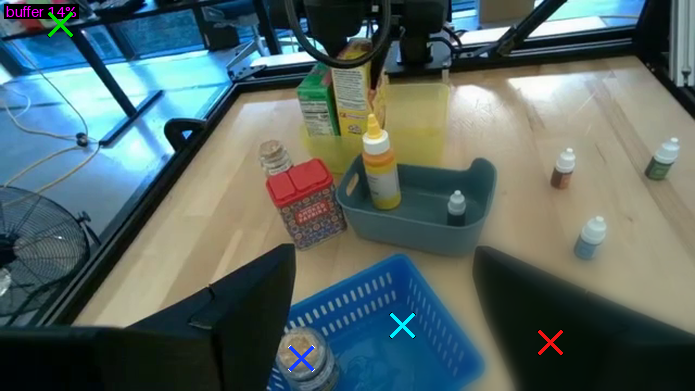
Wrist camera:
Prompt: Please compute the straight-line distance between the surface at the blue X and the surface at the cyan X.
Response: 10.2 cm

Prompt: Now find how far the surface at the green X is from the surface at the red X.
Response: 265.6 cm

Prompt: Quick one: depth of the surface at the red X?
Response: 7.1 cm

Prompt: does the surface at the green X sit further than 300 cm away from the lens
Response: nope

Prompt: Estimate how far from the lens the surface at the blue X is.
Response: 25.5 cm

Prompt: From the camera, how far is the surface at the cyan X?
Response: 31.5 cm

